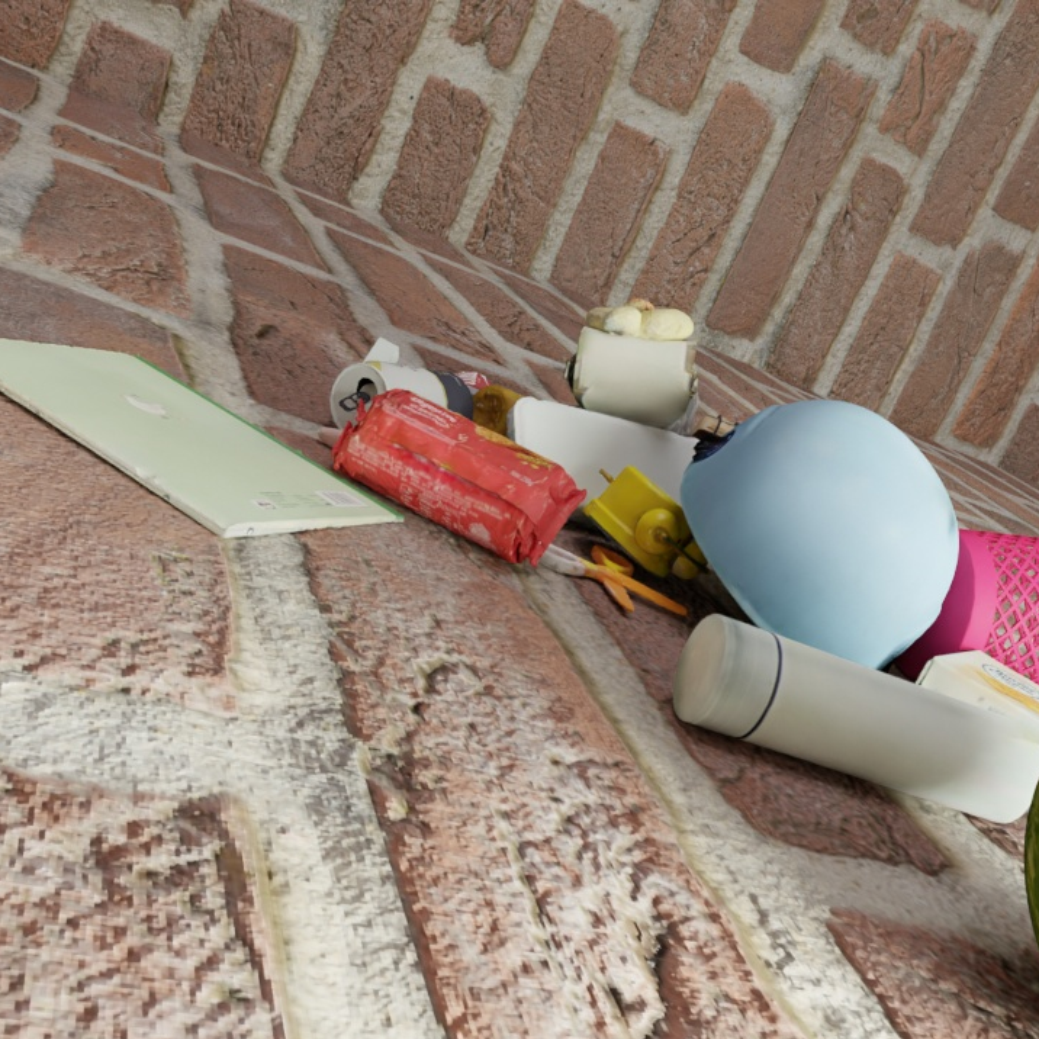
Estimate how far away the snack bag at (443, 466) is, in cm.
91.1
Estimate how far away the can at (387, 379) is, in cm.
105.2
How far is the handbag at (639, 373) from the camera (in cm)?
119.1
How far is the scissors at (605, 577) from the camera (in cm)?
95.4
